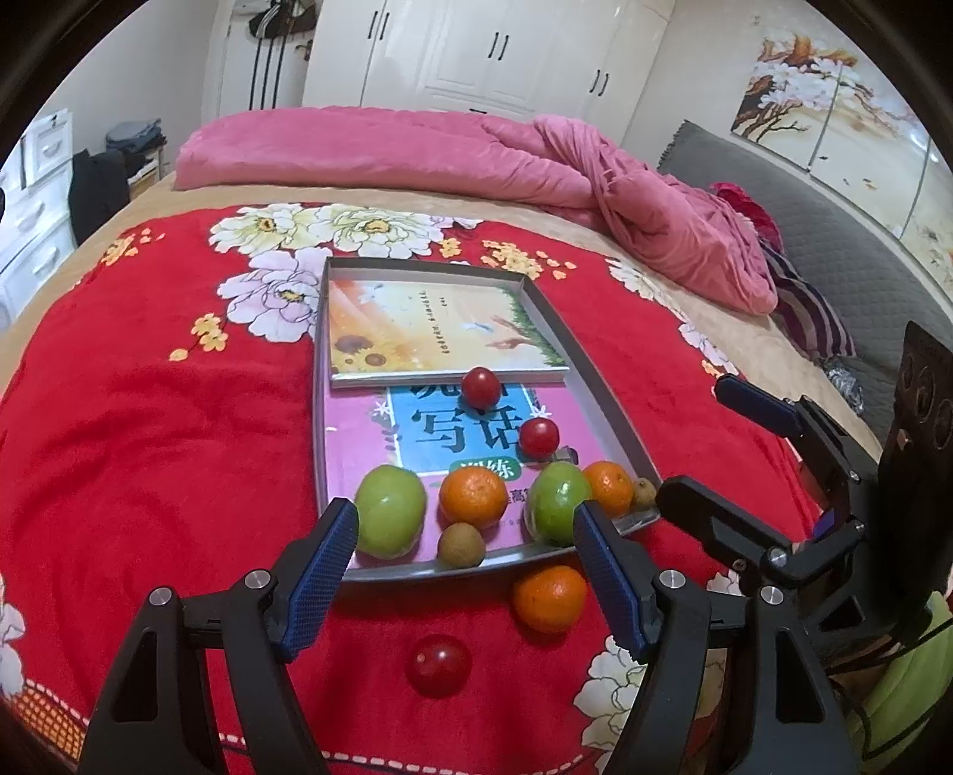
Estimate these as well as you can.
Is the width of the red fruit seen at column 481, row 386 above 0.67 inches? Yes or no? yes
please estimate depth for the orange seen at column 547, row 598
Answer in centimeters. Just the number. 17.3
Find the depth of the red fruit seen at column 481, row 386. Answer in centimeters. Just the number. 26.3
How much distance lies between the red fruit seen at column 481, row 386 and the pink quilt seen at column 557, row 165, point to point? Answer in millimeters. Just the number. 722
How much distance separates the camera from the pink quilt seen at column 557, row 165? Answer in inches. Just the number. 27.4
